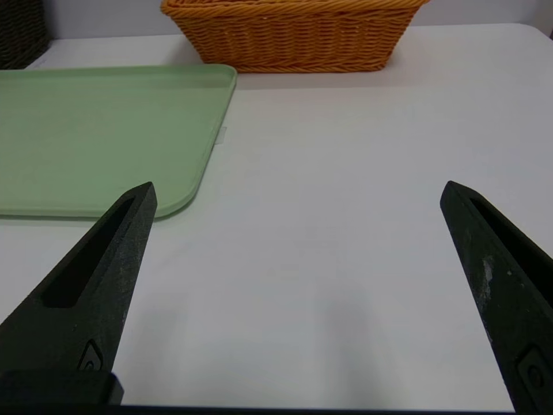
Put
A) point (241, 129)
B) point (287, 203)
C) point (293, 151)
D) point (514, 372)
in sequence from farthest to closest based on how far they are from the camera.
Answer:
point (241, 129)
point (293, 151)
point (287, 203)
point (514, 372)

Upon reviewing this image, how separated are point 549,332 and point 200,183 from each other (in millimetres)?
269

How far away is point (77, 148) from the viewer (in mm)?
353

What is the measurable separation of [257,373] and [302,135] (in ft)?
0.742

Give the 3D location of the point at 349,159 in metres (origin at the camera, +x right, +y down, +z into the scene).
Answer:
(0.063, -0.041, 0.323)

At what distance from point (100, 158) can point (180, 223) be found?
124 millimetres

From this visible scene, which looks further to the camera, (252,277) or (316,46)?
(316,46)

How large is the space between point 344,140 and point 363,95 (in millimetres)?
90

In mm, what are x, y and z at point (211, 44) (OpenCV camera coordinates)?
(-77, -193, 439)

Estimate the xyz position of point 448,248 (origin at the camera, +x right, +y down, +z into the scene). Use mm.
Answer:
(112, 27, 247)

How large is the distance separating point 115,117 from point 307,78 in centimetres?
22.3

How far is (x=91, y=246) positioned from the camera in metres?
0.088

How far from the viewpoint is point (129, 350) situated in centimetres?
20.3

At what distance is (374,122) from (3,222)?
33.2 cm

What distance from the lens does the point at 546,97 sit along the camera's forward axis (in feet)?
1.273

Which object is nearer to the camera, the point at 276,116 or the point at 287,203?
the point at 287,203

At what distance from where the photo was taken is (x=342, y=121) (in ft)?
1.210

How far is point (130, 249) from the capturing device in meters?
0.097

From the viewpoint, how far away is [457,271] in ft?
0.764

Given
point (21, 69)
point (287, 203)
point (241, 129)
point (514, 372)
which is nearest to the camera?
point (514, 372)

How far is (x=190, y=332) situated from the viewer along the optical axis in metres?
0.210

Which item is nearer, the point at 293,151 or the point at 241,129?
the point at 293,151

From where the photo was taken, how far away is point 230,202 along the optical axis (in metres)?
0.289
